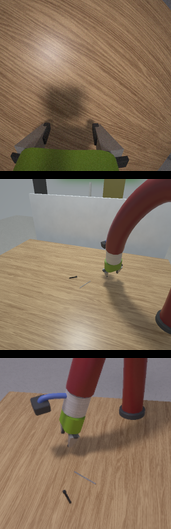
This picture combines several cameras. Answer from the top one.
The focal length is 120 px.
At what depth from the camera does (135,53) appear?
0.18m

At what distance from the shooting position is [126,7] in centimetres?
16.6

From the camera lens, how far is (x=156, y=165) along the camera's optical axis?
0.23 metres

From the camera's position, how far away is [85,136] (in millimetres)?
168

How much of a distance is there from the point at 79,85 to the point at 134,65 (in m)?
0.10

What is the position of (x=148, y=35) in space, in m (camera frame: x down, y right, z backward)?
(-0.092, 0.116, -0.181)

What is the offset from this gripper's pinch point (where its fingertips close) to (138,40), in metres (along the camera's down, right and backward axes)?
(-0.123, 0.108, -0.048)

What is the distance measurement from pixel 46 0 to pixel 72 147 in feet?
0.75

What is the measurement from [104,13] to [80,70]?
0.10 m

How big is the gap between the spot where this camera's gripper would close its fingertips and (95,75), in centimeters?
7.7

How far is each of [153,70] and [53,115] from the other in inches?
7.29

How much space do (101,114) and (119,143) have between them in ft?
0.23

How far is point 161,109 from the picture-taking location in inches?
8.07

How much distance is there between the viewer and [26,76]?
0.14 m

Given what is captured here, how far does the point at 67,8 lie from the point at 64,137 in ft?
0.63

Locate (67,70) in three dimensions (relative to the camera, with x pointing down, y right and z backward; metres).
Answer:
(-0.020, -0.024, -0.153)

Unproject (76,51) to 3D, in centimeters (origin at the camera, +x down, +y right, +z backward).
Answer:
(-4.6, -1.2, -15.3)

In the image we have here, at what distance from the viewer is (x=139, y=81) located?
0.18 m

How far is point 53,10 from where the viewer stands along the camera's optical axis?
0.14 meters

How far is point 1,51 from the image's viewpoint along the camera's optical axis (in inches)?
5.03
